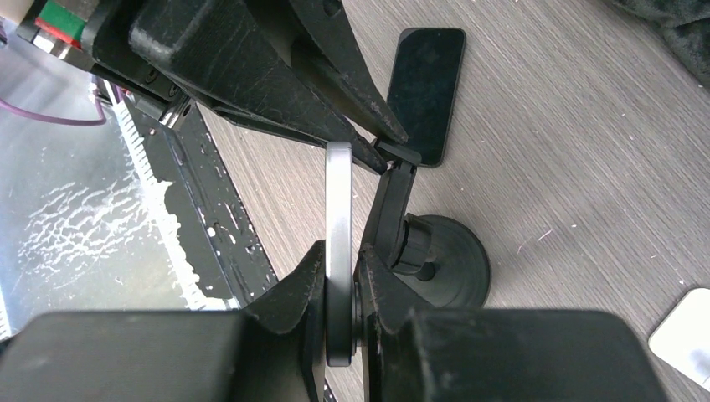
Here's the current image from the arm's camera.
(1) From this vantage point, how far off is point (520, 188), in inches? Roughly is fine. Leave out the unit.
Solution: 14
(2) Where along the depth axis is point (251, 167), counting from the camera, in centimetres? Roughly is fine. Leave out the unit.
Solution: 45
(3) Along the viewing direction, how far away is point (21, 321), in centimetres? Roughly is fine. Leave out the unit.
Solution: 56
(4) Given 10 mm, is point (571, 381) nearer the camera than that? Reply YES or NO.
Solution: NO
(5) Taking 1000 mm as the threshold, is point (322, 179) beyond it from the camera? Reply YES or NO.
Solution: NO
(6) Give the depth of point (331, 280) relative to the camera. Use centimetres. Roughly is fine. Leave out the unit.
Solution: 10
